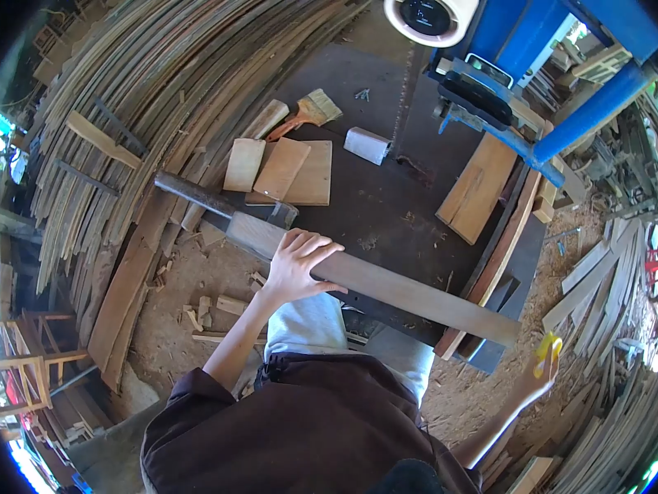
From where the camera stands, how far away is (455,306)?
0.396 meters

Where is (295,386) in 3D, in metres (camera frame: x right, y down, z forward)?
(-0.054, 0.216, 0.346)

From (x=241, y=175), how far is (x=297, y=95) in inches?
9.75

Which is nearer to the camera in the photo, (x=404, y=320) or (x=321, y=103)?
(x=404, y=320)

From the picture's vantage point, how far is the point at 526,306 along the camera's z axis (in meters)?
1.137

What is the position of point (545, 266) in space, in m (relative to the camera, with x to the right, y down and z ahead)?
(1.384, 0.119, 1.170)

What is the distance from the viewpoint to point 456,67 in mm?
247

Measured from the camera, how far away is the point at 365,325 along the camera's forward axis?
0.780 meters

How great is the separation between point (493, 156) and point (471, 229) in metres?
0.219

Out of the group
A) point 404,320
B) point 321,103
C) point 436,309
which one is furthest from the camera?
point 321,103

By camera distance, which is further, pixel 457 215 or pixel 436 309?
pixel 457 215

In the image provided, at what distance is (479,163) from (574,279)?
59.76 inches

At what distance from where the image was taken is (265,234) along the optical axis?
42.2 cm

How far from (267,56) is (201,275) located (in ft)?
4.341

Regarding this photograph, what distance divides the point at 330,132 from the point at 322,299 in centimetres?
37.5

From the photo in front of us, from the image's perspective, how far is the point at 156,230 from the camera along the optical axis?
1.099m

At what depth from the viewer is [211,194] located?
47.2 cm

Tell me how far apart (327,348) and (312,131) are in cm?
47.5

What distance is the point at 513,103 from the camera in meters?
0.505

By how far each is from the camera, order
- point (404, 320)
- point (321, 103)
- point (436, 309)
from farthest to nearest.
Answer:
point (321, 103)
point (404, 320)
point (436, 309)

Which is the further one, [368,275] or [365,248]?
[365,248]

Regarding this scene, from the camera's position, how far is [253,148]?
473 mm

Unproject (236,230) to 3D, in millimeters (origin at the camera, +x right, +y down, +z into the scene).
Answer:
(-165, -29, 427)
